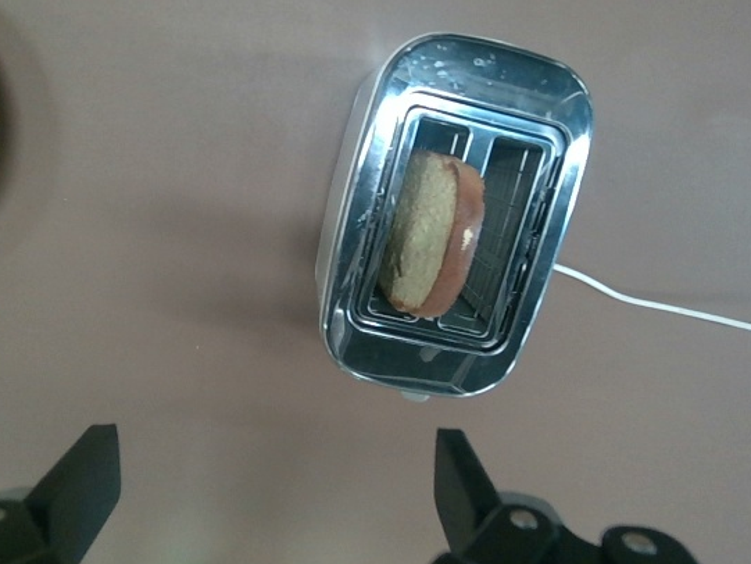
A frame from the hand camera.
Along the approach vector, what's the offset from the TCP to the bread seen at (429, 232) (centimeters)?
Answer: 18 cm more.
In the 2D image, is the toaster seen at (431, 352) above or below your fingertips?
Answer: The toaster seen at (431, 352) appears above the fingertips in the 2D image.
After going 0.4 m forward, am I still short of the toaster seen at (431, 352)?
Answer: No.
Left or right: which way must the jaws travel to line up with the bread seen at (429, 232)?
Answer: Right, as far as I can tell.
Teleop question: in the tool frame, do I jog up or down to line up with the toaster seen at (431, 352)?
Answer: Move down.
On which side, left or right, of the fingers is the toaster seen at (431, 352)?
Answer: Pretty sure it's right.
